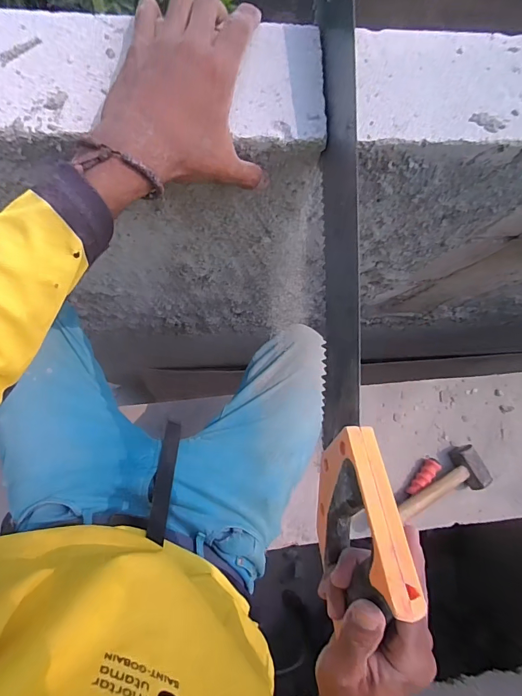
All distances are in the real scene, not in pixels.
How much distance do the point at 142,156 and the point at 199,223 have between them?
18.5 centimetres

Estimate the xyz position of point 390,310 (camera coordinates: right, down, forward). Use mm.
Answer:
(307, -85, 973)

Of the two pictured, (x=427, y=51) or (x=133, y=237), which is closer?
(x=427, y=51)

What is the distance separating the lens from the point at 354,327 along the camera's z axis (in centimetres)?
29.6

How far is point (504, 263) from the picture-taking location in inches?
27.39

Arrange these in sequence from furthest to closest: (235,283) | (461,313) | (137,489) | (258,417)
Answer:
(461,313) > (235,283) > (258,417) > (137,489)

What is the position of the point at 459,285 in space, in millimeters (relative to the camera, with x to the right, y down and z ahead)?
(395, -121, 825)

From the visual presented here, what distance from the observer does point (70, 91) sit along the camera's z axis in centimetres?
30.5

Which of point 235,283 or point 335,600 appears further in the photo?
point 235,283

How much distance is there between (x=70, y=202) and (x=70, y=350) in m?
0.373

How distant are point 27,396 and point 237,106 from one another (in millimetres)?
442

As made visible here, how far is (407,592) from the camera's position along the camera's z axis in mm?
227

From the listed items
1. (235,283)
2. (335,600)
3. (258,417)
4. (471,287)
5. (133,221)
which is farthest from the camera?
(471,287)

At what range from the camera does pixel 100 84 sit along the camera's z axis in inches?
12.23

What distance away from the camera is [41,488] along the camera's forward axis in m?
0.496

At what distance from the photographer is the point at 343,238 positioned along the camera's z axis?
31.4 centimetres

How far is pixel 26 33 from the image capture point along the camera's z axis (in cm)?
30.4

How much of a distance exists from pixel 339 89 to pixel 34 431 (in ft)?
1.710

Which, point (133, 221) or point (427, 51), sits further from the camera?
point (133, 221)

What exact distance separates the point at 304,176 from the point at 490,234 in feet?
1.075

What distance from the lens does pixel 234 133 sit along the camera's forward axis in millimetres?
323

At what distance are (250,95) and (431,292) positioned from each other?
64.6 centimetres

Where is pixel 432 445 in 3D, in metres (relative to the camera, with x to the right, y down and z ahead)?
(0.382, 0.226, 0.895)
